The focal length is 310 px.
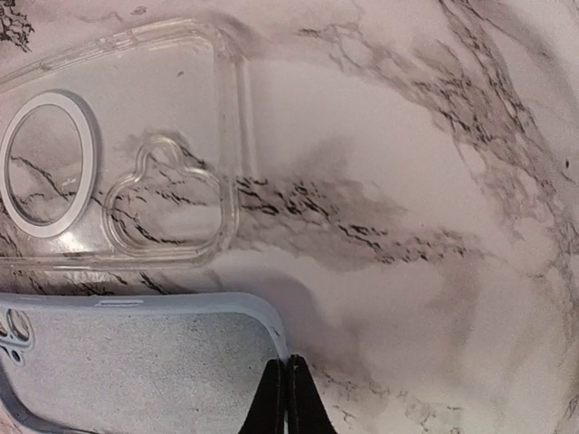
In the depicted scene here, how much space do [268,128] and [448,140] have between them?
60 mm

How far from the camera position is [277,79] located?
91 millimetres

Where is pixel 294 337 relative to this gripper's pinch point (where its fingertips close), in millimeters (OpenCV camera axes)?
(3, -10, 6)

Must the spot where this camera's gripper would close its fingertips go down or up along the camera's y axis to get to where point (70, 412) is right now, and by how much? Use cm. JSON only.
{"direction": "down", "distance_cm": 4.4}

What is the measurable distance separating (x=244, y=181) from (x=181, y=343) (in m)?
0.060

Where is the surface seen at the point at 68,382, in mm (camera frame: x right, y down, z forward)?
(-96, 75, 104)

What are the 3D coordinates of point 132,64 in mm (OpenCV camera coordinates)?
(-51, -51, 90)

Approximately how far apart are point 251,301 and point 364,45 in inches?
3.60

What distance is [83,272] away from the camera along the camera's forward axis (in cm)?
9.8

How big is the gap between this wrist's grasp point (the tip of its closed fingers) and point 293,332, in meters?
0.014

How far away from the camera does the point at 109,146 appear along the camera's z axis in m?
0.093

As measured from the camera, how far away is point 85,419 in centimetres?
10.6

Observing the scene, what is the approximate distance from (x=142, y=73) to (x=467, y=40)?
0.383 ft

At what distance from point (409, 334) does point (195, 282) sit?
0.251ft

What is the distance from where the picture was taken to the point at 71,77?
90mm

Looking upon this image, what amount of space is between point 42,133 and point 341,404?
0.154 metres

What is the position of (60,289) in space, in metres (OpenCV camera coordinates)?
(-0.087, 0.029, 0.099)

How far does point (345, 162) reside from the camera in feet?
0.308

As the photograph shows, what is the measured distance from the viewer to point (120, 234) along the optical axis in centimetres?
9.6

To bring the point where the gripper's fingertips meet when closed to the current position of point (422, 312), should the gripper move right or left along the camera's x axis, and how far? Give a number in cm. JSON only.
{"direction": "right", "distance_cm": 4.9}

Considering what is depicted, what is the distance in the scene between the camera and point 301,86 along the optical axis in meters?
0.091

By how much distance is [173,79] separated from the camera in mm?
91
